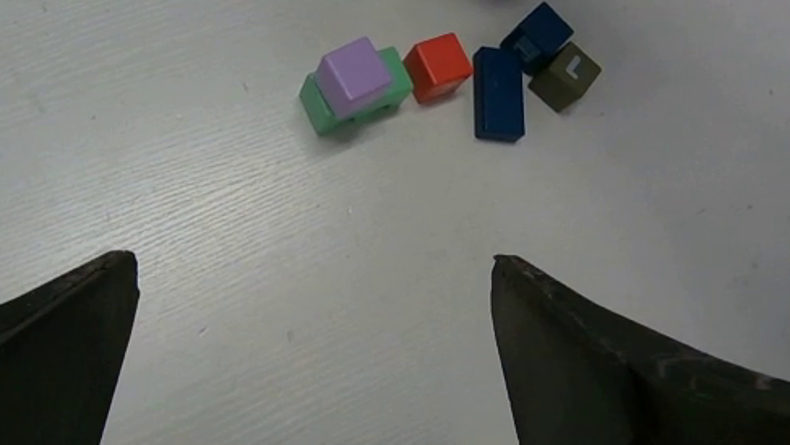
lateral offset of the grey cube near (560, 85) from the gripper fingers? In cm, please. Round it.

right 15 cm

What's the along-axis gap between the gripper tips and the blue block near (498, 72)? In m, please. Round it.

0.25 m

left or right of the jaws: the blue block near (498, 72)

right

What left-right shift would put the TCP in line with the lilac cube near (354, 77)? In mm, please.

right 15 mm

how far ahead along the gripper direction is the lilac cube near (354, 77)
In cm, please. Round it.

18 cm

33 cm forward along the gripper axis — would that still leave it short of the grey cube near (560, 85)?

no

